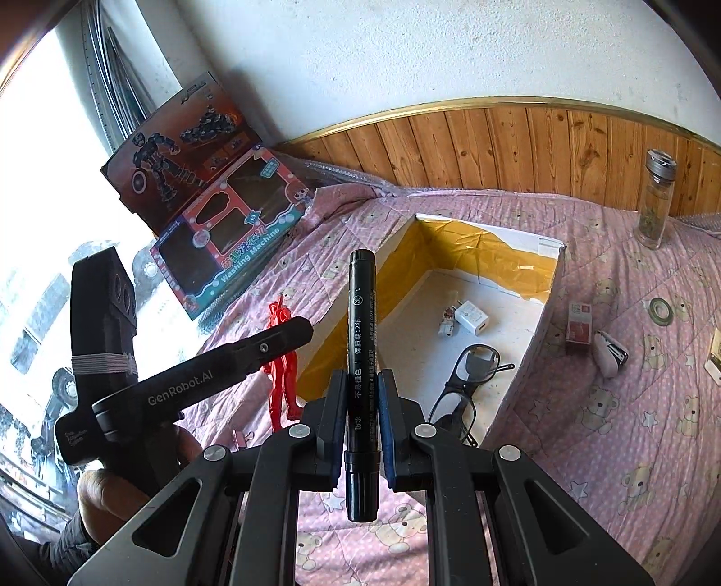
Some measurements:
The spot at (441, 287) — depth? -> It's about 0.438 m away.
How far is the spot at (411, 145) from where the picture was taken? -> 0.594 m or so.
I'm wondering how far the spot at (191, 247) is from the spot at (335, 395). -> Around 0.769 m, point to point.
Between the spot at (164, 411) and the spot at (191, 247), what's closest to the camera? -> It's the spot at (164, 411).
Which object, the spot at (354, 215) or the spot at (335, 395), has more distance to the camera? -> The spot at (354, 215) is further.
